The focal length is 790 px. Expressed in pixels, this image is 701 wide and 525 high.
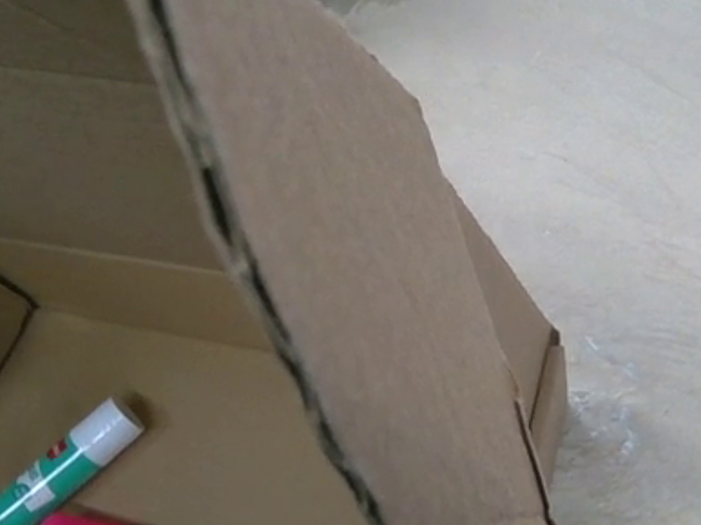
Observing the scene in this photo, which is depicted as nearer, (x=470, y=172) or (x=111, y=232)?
(x=111, y=232)

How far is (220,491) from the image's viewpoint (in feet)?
1.02

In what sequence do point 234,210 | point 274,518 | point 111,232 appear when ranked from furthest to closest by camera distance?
point 274,518, point 111,232, point 234,210

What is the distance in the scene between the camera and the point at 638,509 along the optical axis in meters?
0.27

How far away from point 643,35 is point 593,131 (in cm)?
6.1

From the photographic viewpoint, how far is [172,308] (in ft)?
1.07

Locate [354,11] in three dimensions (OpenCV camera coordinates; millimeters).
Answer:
(3, -132, 429)

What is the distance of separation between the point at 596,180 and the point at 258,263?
30.9 centimetres

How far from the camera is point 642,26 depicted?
374mm

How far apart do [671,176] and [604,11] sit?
0.10m

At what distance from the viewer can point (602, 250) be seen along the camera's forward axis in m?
0.32

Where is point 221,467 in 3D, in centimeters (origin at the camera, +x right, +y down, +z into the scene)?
(-5.0, 8.2, 31.7)

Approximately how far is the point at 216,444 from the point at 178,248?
0.10 meters

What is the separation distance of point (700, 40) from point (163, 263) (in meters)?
0.26

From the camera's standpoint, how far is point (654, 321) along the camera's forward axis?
0.993 feet

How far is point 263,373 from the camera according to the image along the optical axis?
1.088ft

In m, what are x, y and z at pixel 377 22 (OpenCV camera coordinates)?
(0.016, -0.124, 0.421)

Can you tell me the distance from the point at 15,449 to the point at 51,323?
0.191ft

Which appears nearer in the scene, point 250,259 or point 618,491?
point 250,259

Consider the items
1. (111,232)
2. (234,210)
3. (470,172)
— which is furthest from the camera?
(470,172)

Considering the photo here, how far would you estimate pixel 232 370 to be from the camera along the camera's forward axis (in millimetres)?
337

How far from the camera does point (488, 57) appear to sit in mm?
390

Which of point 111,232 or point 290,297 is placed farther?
point 111,232
